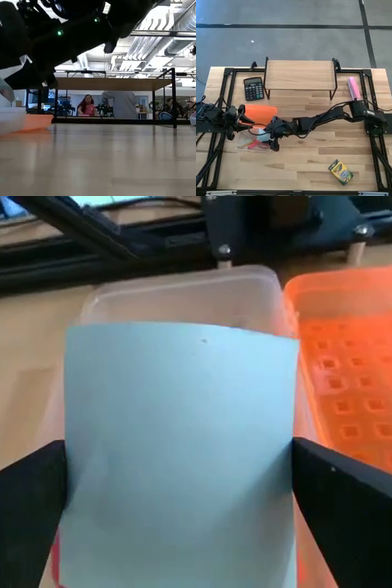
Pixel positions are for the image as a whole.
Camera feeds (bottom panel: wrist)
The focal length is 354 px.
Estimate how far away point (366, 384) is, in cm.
20.2
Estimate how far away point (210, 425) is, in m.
0.085
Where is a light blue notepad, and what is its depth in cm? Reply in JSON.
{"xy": [177, 452], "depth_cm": 8.5}
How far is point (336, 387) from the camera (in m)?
0.205
